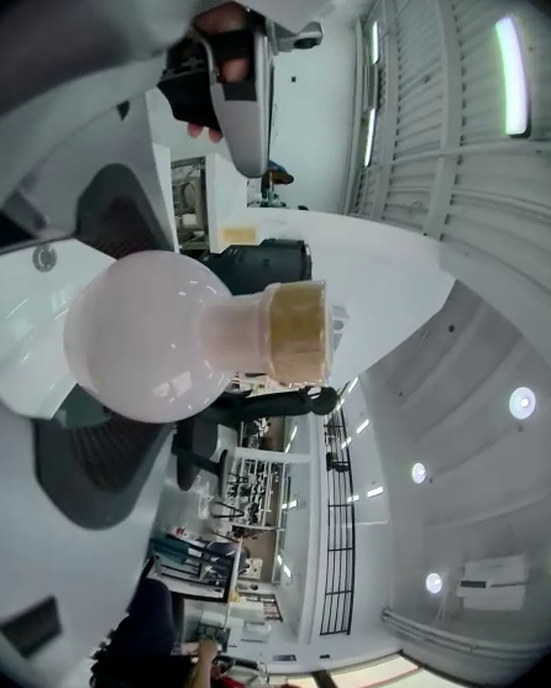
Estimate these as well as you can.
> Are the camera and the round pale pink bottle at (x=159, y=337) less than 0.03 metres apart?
no
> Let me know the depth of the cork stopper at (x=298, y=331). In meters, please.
0.05 metres
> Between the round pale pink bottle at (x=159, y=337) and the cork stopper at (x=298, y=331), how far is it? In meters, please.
0.04 metres
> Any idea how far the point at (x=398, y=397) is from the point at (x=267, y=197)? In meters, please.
7.26 metres
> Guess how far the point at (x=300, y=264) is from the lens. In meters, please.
1.30 metres
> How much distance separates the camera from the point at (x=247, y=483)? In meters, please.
4.56 metres
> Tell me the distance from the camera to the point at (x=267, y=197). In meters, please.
2.01 metres
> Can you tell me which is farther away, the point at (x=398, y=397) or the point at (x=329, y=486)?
the point at (x=398, y=397)
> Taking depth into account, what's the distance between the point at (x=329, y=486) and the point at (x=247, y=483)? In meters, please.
2.46 metres
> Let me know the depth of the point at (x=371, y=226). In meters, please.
1.34 metres
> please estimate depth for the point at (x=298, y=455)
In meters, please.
5.22 metres
